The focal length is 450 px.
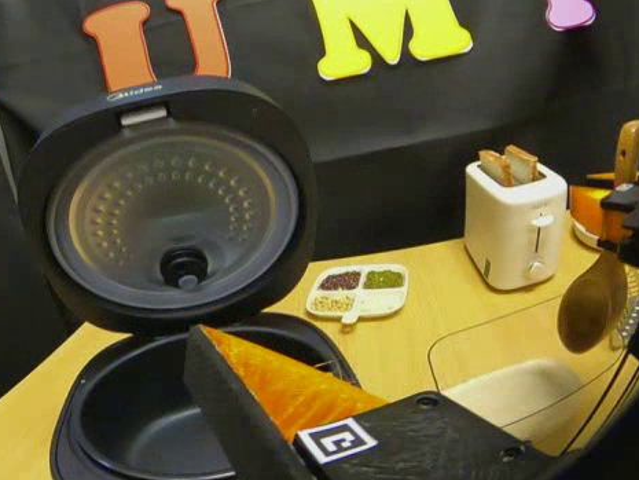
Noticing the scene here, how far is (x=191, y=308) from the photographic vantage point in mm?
365

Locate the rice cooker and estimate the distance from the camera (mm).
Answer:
(165,443), 332 mm

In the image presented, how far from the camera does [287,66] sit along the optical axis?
76.1 centimetres

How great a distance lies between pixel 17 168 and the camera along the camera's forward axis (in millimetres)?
813

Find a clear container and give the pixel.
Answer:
[517,376]

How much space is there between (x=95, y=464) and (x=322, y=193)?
677mm

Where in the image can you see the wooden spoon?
(595, 293)

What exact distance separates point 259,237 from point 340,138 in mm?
514

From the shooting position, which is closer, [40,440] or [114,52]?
[40,440]

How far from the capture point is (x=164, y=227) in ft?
1.062

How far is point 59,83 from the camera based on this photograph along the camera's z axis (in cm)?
74.2

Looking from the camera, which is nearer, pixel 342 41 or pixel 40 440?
pixel 40 440

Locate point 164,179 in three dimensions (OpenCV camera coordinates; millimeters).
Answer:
(-108, -48, 289)

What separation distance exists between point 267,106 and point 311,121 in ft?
1.842

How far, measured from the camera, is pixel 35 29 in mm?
683

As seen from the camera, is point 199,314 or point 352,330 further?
point 352,330

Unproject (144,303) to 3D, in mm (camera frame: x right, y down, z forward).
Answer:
(-143, 64, 353)

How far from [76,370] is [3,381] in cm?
61.7

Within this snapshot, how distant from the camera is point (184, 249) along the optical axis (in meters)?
0.340

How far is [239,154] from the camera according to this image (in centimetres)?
28.3

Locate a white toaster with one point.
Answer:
[514, 222]
